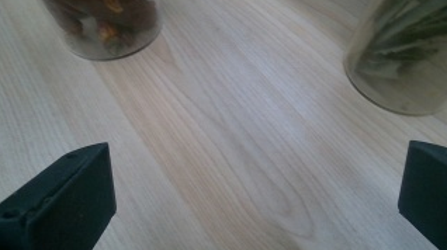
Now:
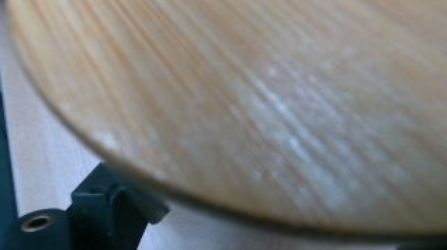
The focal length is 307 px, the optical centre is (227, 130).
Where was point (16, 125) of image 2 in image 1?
out of view
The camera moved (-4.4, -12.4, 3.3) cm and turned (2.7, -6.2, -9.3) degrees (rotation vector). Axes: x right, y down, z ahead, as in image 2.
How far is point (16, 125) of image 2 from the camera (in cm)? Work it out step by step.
Same point in image 1: out of view, so can't triangulate
Depth by eye ≈ 20.5 cm
